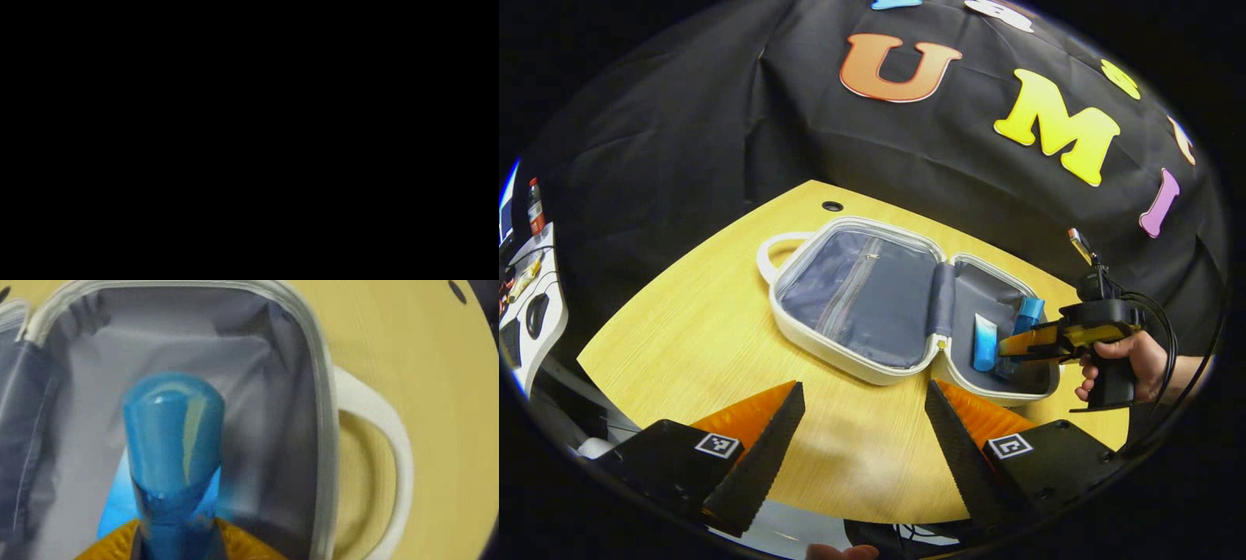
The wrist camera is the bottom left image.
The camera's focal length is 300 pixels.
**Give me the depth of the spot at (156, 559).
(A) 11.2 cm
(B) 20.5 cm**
A

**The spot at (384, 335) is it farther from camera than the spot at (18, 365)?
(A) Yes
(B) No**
A

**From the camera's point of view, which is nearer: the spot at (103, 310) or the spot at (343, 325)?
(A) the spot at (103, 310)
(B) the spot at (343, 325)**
A

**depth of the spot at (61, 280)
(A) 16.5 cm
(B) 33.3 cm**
B

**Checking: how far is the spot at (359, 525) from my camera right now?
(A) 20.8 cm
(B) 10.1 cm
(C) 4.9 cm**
A

